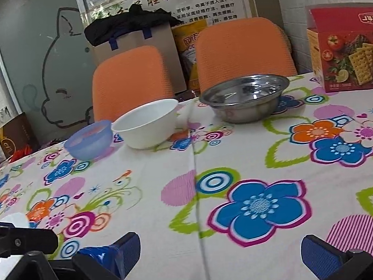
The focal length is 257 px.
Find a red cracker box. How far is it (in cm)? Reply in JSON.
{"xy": [369, 48], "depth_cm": 35.7}
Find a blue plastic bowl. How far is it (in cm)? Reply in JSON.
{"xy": [89, 142], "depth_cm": 38.4}
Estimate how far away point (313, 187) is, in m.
0.233
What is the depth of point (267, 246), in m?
0.191
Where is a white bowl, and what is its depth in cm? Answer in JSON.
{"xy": [146, 127], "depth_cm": 35.2}
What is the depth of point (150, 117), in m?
0.441
